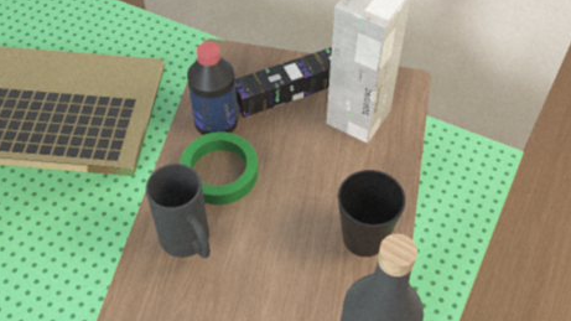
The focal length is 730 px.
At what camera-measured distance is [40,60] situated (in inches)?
43.53

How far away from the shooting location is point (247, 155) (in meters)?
0.986

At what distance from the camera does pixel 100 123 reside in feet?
3.388

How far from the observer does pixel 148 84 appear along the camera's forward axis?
1.077m

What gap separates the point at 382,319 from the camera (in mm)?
641

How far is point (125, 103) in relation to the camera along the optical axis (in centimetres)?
105.4

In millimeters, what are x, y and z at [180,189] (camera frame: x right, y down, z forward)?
(-131, 35, 907)

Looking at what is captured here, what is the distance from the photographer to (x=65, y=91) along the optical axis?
1.069m

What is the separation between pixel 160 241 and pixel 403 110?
0.401 metres

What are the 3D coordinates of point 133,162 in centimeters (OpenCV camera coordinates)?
(-20.8, 0.3, 99.4)

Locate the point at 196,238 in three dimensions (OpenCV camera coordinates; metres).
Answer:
(-0.110, 0.096, 0.898)

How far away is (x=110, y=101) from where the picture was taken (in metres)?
1.058

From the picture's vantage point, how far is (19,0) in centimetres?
120.1
